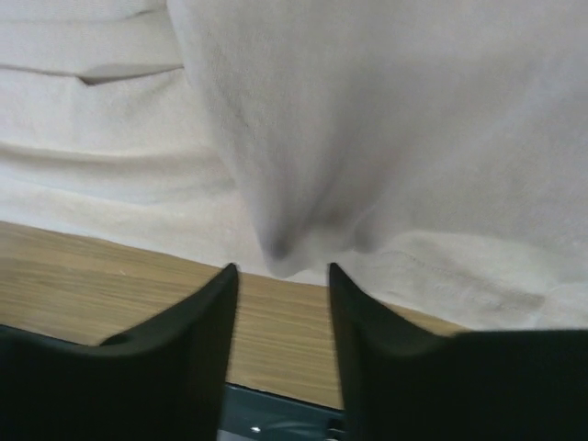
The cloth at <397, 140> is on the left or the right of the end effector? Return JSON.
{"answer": "right"}
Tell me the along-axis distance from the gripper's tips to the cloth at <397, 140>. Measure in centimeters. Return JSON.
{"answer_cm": 3.0}
